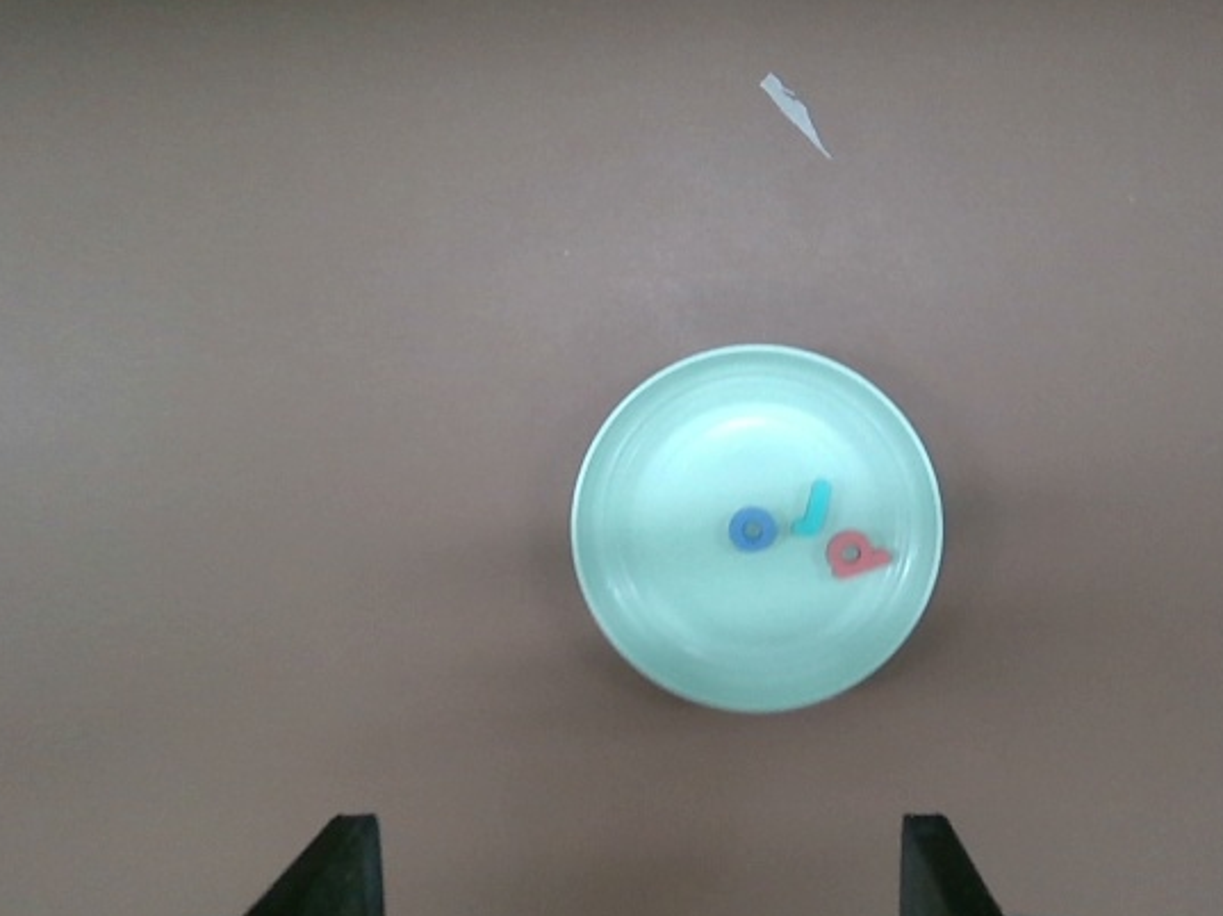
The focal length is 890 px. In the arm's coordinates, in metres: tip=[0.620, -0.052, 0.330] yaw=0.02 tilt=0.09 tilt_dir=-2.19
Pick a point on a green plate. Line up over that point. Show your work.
Green plate: at (754, 511)
Spot straight below the gripper: (713, 516)
Error right in the picture ≈ 0.023 m
Error up in the picture ≈ 0.004 m
Picture right, in the arm's axes = (cos(yaw), sin(yaw)) = (cos(0.02), sin(0.02)) = (1.000, 0.020)
Picture up, in the arm's axes = (-sin(yaw), cos(yaw)) = (-0.020, 1.000)
Move = error right × picture right + error up × picture up = 0.023 × (1.000, 0.020) + 0.004 × (-0.020, 1.000) = (0.023, 0.004) m
Target = tip + move = (0.620, -0.052) + (0.023, 0.004) = (0.643, -0.048) m
Length of the move = √(0.023² + 0.004²) = 0.023 m
Lined up before moving (within 0.02 m)? 0.023 ≥ 0.02, so no
